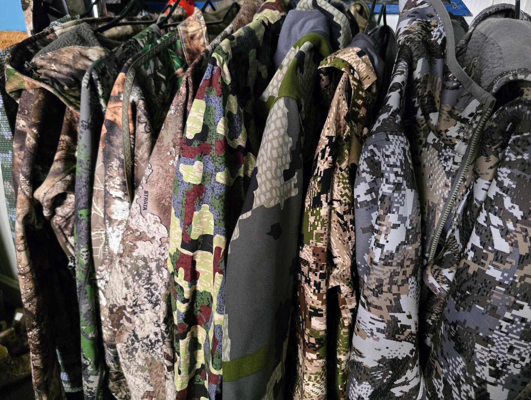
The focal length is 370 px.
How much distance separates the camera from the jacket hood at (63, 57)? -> about 26.7 inches
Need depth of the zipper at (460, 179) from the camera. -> about 20.2 inches
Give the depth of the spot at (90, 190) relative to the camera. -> about 27.8 inches
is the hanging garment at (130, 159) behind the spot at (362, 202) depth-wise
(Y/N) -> Y
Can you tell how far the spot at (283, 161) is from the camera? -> about 20.6 inches
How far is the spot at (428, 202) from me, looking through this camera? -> about 21.8 inches
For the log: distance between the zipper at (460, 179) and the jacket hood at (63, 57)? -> about 27.3 inches
